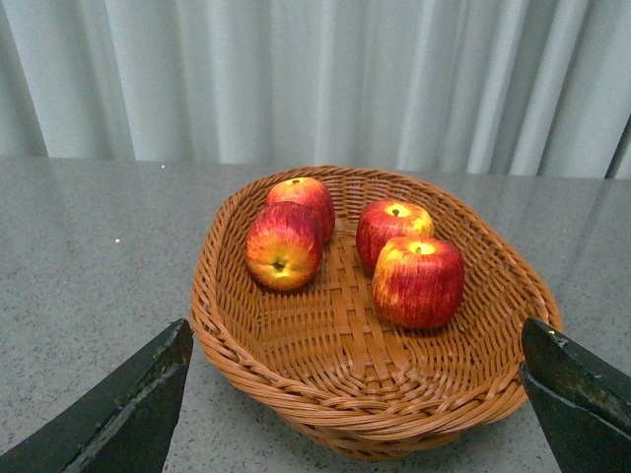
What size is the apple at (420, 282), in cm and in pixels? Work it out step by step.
Real size ≈ 6.4 cm
Endpoints: (373, 280), (464, 284)
Size in pixels = √((464 - 373)² + (284 - 280)²) = 91 px
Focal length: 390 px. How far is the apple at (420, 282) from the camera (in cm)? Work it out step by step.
Depth = focal length · real size / size in pixels = 390 · 6.4 / 91 = 27.4 cm
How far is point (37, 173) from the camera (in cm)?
59.9
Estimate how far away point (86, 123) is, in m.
0.659
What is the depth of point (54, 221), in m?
0.469
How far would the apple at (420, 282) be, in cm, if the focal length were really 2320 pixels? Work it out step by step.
Depth = focal length · real size / size in pixels = 2320 · 6.4 / 91 = 163.2 cm
